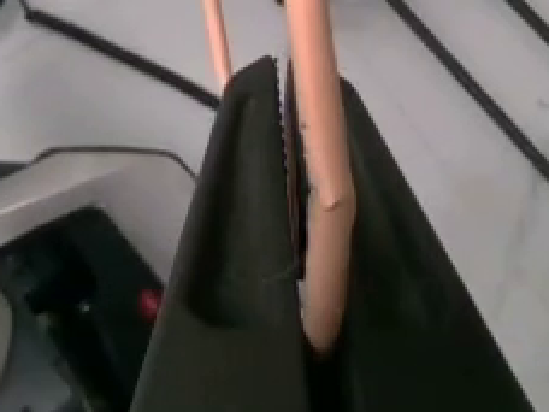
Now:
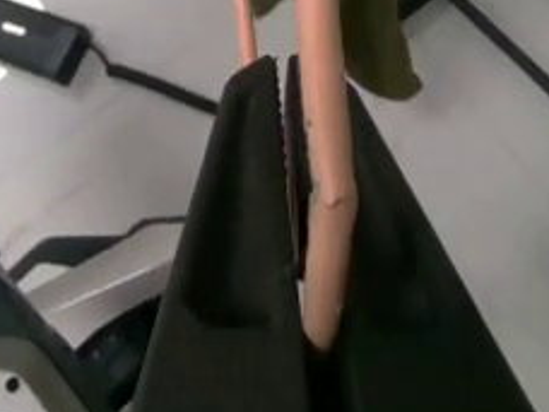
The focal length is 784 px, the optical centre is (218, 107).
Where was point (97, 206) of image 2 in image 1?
[8, 141]
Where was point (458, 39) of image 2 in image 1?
[366, 10]
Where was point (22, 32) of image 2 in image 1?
out of view
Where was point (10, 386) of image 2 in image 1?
out of view
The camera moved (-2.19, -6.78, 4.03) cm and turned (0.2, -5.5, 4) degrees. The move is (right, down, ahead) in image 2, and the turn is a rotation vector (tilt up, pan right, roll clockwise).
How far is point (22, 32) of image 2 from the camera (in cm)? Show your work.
In image 1: out of view, so can't triangulate
Depth by eye ≈ 127.8 cm
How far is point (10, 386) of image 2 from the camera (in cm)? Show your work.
In image 1: out of view, so can't triangulate
Depth by eye ≈ 39.6 cm
